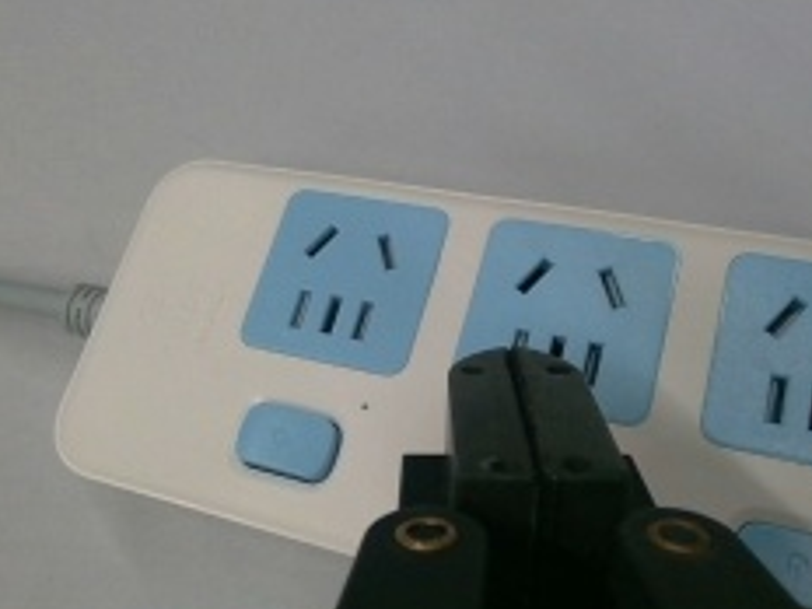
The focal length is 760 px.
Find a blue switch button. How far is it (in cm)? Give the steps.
Pixel: (288, 439)
Opposite edges: (279, 475), (297, 408)
Size in the image = √((297 - 279)² + (475 - 408)²) = 69 px
Physical size ≈ 1.2 cm
Distance from the camera = focal length × physical size / size in the image = 760 × 1.2 / 69 = 13.2 cm
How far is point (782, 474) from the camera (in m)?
0.12
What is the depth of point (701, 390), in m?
0.12
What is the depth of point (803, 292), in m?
0.12
